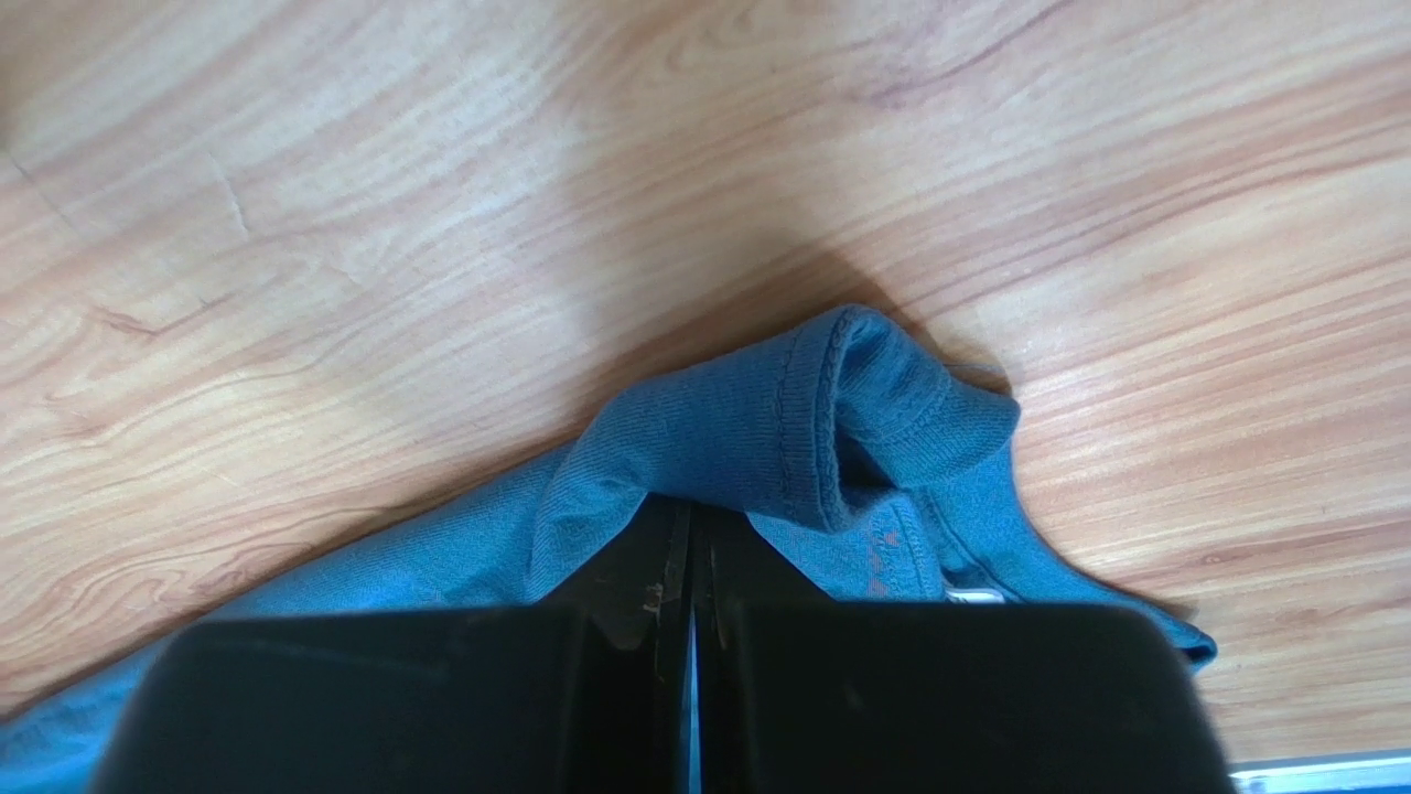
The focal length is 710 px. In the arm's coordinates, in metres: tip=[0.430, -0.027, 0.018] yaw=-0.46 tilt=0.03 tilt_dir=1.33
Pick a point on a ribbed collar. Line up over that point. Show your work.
Ribbed collar: pixel (828, 415)
Going straight down, the gripper lands at: (693, 473)
Offset right in the image ≈ 0.020 m
Offset up in the image ≈ 0.047 m
Image right, in the arm's axes = (cos(yaw), sin(yaw)) = (cos(-0.46), sin(-0.46)) = (0.896, -0.444)
Image up, in the arm's axes = (-sin(yaw), cos(yaw)) = (0.444, 0.896)
Move = offset right × image right + offset up × image up = 0.020 × (0.896, -0.444) + 0.047 × (0.444, 0.896) = (0.039, 0.033) m
Target = tip + move = (0.430, -0.027) + (0.039, 0.033) = (0.469, 0.006) m
Distance to move = √(0.039² + 0.033²) = 0.051 m
Lined up already (within 0.02 m)? 0.051 ≥ 0.02, so no
